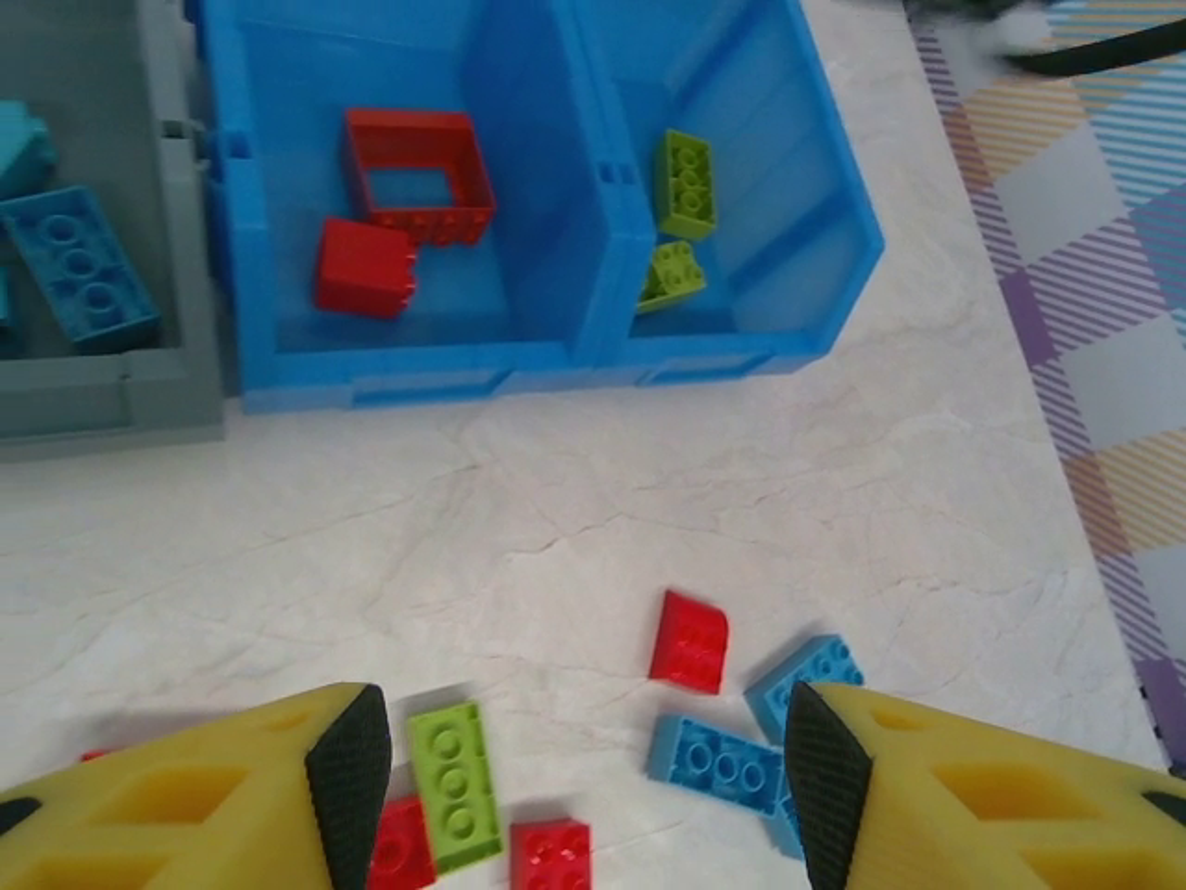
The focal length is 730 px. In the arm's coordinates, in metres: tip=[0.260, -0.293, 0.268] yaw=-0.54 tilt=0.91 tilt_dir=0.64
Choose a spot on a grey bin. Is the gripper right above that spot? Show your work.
Grey bin: at (112, 394)
Where the gripper would land: (319, 724)
Offset right in the picture ≈ -0.089 m
Offset up in the picture ≈ 0.108 m
Picture right, in the arm's axes = (cos(yaw), sin(yaw)) = (cos(-0.54), sin(-0.54)) = (0.858, -0.514)
Picture up, in the arm's axes = (-sin(yaw), cos(yaw)) = (0.514, 0.858)
Move = offset right × picture right + offset up × picture up = -0.089 × (0.858, -0.514) + 0.108 × (0.514, 0.858) = (-0.021, 0.138) m
Target = tip + move = (0.260, -0.293) + (-0.021, 0.138) = (0.239, -0.155) m
Distance to move = √((-0.021)² + 0.138²) = 0.140 m
Lined up (within 0.02 m)? 0.140 ≥ 0.02, so no
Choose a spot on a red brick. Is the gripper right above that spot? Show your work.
Red brick: at (364, 266)
Where the gripper would land: (319, 724)
Offset right in the picture ≈ -0.009 m (as if seen from straight overhead; perspective puts the point's pixel right of the landing spot)
Offset up in the picture ≈ 0.194 m
Picture right, in the arm's axes = (cos(yaw), sin(yaw)) = (cos(-0.54), sin(-0.54)) = (0.858, -0.514)
Picture up, in the arm's axes = (-sin(yaw), cos(yaw)) = (0.514, 0.858)
Move = offset right × picture right + offset up × picture up = -0.009 × (0.858, -0.514) + 0.194 × (0.514, 0.858) = (0.092, 0.171) m
Target = tip + move = (0.260, -0.293) + (0.092, 0.171) = (0.352, -0.122) m
Distance to move = √(0.092² + 0.171²) = 0.194 m
Lined up (within 0.02 m)? 0.194 ≥ 0.02, so no
